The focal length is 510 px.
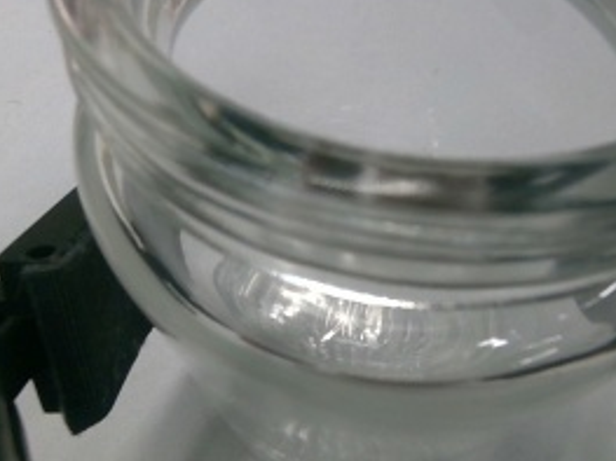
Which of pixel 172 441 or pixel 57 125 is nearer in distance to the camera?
pixel 172 441

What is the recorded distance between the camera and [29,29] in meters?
0.193

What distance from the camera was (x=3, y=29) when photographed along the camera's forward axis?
0.635ft

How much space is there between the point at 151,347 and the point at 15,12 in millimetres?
155

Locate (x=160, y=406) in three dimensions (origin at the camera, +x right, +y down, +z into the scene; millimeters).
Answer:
(-34, 41, 120)

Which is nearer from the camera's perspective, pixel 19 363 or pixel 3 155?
pixel 19 363

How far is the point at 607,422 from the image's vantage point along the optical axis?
0.374 ft

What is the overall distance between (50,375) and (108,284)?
0.052 ft

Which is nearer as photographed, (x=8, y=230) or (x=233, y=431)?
(x=233, y=431)

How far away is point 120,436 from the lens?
11.6 cm

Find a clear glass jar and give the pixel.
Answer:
[401, 190]

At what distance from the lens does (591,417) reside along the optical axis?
115mm

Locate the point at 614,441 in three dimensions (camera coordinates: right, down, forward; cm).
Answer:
(7.1, 4.9, 11.2)

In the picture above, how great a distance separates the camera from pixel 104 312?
8.2 cm

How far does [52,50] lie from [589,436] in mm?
205

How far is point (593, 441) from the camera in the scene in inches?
4.41

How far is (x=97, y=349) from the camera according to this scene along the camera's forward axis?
0.265 ft
